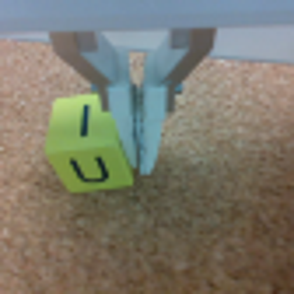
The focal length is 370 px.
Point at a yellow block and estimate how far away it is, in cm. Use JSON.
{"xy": [85, 148], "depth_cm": 15.6}
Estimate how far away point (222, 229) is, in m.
0.17
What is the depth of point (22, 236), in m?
0.18
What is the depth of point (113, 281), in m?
0.16
